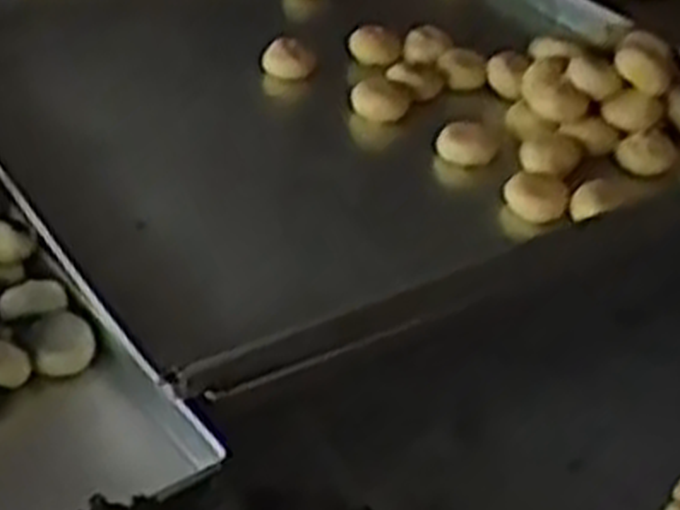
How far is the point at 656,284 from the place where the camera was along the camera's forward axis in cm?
93.4

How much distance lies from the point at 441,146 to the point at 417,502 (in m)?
0.30

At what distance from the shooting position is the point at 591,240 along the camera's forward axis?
89.4 centimetres

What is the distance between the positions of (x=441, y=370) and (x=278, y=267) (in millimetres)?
108

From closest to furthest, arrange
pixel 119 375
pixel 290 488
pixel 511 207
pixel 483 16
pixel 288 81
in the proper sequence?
pixel 290 488 → pixel 119 375 → pixel 511 207 → pixel 288 81 → pixel 483 16

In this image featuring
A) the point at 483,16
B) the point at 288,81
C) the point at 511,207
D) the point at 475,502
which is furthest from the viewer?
the point at 483,16

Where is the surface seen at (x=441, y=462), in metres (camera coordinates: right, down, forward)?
(0.054, 0.111, 0.706)

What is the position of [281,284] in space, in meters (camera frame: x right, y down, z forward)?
(-0.033, 0.017, 0.744)

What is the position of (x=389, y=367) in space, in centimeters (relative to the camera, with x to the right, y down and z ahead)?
(2.8, 6.4, 75.0)

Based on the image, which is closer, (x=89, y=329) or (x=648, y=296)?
(x=89, y=329)

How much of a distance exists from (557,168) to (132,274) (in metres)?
0.29

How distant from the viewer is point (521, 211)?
856 mm

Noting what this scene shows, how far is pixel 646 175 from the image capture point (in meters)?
0.91

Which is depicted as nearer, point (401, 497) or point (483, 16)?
point (401, 497)

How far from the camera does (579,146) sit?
914mm

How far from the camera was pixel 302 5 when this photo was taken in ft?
3.71

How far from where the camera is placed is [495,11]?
1.17 m

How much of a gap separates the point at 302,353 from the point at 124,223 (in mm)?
195

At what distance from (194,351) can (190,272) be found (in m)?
0.05

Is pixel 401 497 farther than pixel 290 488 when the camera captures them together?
Yes

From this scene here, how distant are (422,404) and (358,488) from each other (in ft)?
0.19

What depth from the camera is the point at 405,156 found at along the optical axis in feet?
3.07

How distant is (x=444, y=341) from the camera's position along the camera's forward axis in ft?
2.43
